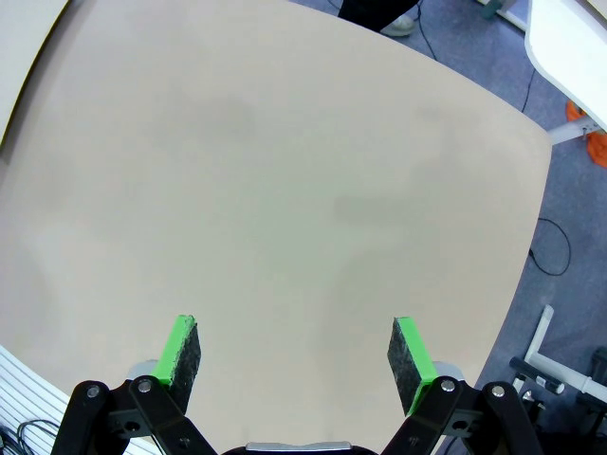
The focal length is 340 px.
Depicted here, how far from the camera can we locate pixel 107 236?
0.36 metres

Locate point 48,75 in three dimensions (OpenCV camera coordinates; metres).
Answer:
(-0.364, -0.227, 0.354)

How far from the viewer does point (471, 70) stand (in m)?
1.31

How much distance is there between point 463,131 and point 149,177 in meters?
0.38

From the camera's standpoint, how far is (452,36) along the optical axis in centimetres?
130.8

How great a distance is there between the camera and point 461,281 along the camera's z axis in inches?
14.92

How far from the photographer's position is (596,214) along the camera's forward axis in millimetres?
1368

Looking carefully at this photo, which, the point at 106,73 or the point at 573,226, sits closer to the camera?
the point at 106,73

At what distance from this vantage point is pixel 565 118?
4.414 feet

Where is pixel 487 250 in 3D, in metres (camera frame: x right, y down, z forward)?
(0.224, 0.020, 0.381)

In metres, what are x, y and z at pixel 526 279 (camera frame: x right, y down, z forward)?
(1.025, 0.206, 1.345)

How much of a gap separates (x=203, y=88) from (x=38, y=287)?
33.8cm

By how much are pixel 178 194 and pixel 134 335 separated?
0.575ft

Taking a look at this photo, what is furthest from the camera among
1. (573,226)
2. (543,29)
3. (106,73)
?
(573,226)

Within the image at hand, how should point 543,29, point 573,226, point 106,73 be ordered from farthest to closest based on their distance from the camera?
point 573,226 → point 543,29 → point 106,73

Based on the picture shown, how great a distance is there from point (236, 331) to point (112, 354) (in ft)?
0.55

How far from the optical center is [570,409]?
130.4 cm

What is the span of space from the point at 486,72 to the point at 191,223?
1.55m

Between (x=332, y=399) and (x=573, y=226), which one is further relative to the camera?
(x=573, y=226)

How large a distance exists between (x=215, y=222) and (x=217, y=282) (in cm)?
6.6

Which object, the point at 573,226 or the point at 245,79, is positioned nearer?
the point at 245,79

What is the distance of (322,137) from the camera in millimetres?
373

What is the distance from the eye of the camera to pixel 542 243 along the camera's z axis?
1.35m
